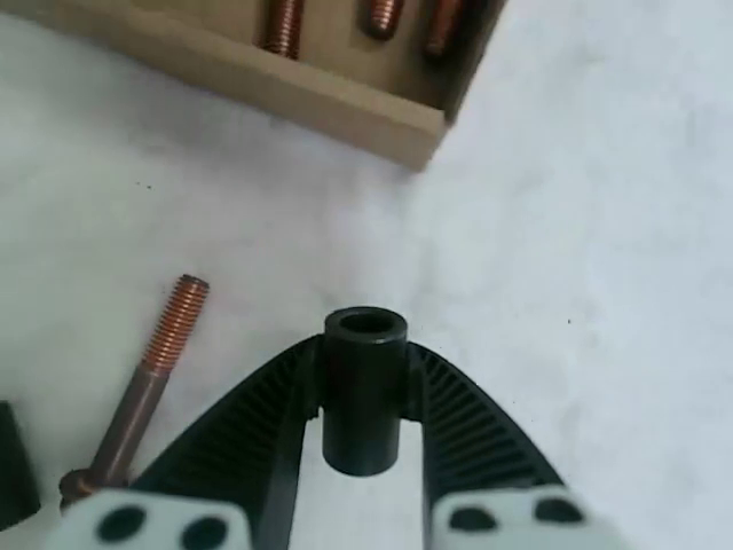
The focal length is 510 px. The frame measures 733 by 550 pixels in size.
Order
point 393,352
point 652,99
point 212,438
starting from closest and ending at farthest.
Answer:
1. point 212,438
2. point 393,352
3. point 652,99

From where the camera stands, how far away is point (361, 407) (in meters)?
0.113

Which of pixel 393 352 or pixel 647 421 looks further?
pixel 647 421

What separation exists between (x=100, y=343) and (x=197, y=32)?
9.6cm

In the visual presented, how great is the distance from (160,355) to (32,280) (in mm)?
48

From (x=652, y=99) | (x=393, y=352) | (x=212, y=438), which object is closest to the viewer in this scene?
(x=212, y=438)

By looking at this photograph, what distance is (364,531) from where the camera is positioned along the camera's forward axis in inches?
6.19

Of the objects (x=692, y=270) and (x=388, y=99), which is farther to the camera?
(x=692, y=270)

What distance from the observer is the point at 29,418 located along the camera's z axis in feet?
0.513

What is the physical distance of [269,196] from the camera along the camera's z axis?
0.155 meters

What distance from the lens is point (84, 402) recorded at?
156 mm

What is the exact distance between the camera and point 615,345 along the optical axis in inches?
6.13

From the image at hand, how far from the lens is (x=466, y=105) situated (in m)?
0.155

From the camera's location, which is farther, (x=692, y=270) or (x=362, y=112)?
(x=692, y=270)

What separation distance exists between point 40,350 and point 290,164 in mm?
94

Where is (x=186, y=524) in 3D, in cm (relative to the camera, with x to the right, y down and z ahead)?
(-2.6, 3.4, 7.0)

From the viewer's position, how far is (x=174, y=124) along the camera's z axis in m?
0.155

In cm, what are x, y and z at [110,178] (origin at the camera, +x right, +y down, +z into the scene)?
(-8.0, -2.9, 15.5)

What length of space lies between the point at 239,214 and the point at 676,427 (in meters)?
0.146

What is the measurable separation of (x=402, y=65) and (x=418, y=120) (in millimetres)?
48

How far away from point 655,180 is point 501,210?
4.7 centimetres

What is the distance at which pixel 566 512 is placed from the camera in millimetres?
74

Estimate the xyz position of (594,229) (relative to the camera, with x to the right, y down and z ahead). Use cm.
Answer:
(6.5, -1.4, 15.5)
